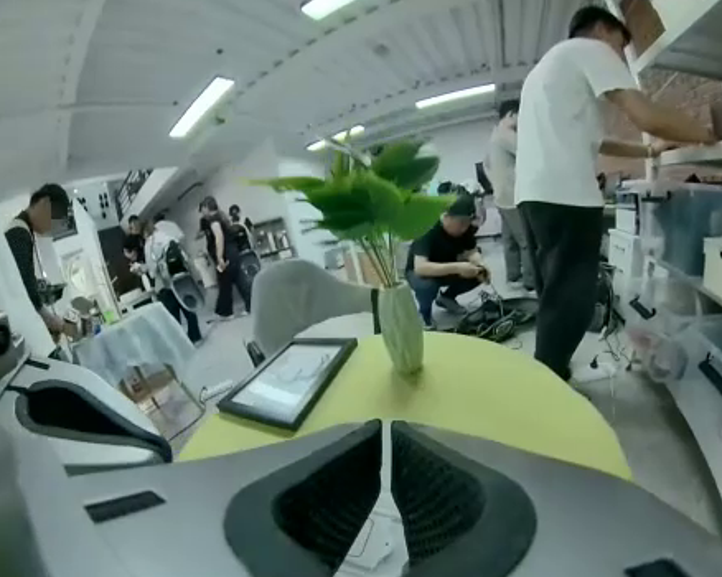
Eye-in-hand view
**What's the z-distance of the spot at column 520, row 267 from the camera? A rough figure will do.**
About 83 inches from the camera.

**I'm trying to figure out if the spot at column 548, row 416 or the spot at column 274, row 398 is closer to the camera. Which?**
The spot at column 548, row 416 is the nearer one.

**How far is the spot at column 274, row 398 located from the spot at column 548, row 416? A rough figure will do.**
I'd say 14 inches.

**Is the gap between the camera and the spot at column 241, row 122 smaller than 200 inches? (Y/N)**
Y

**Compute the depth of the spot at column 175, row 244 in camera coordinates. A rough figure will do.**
The spot at column 175, row 244 sits about 98 inches away.

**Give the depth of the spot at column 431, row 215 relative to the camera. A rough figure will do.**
It's roughly 10 inches from the lens.

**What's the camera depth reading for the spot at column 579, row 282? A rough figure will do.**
About 24 inches from the camera.

